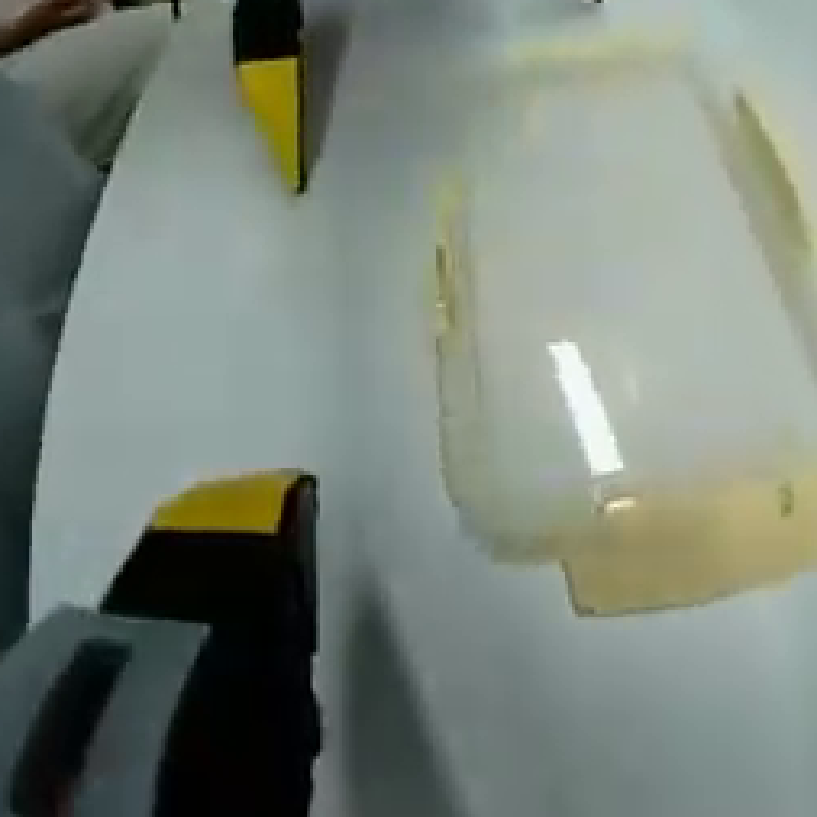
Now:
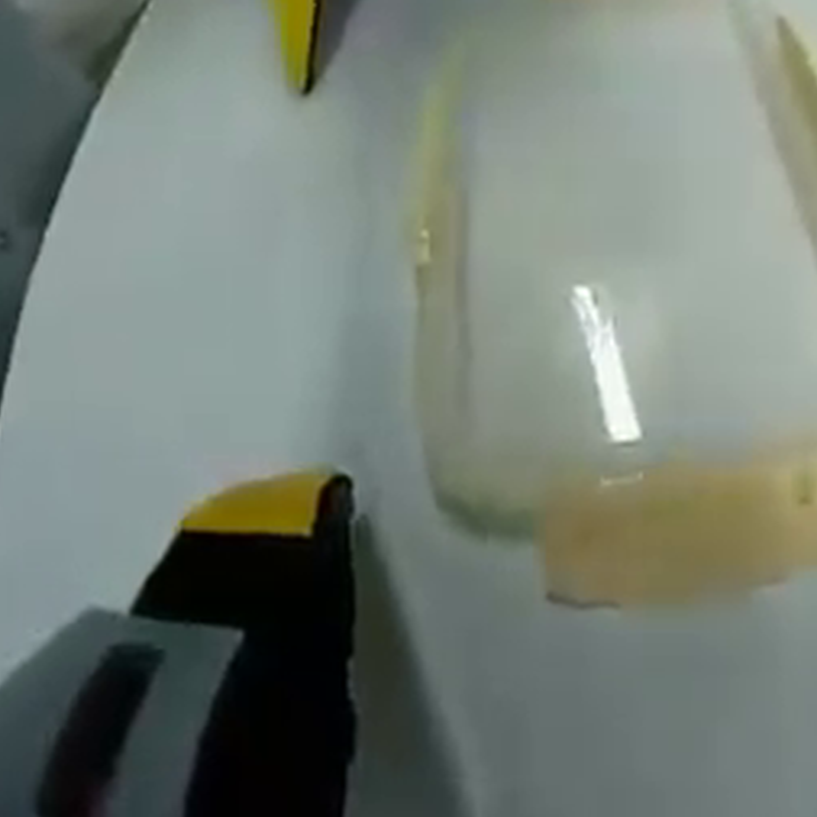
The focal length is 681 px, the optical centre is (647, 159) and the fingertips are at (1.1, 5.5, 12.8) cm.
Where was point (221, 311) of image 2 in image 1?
[243, 389]
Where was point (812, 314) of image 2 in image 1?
[782, 347]
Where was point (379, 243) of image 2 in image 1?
[387, 317]
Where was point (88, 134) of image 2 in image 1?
[95, 228]
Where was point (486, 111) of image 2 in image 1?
[479, 193]
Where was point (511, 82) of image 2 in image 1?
[492, 160]
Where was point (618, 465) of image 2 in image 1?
[620, 489]
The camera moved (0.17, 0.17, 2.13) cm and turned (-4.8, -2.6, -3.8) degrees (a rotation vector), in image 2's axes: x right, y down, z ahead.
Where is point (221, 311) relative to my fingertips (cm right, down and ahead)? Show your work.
In image 1: (243, 389)
Lens distortion: significant, but it mostly cancels in the depth
With the camera's turn undone = (243, 389) rotated by (4.8, 2.6, 3.8) degrees = (280, 297)
Disparity in x = 280 − 221 = 59 px
Pixels from centre = 280 − 647 = -367 px
Depth = (focal length × move right − pixels from centre × move ahead) / disparity = (681 × 0.17 − (-367) × 2.13) / 59 = (115.77 − (-781.71)) / 59 = 897.48 / 59 = 15.2 cm
Right of the camera ≈ -11.3 cm
Down from the camera ≈ 4.1 cm
From the fingertips = (right, down, depth) − fingertips = (-11.3, 4.1, 15.2) − (1.1, 5.5, 12.8) = (-12.4, -1.4, 2.4) cm
Between the fingers? no
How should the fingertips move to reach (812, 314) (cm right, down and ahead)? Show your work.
In image 1: (782, 347)
Lens distortion: too large to triangulate
Estimated depth ≈ 16.2 cm
Right of the camera ≈ 4.1 cm
Down from the camera ≈ 3.9 cm
From the fingertips = (right, down, depth) − fingertips = (4.1, 3.9, 16.2) − (1.1, 5.5, 12.8) = (3.0, -1.6, 3.4) cm
Between the fingers? no
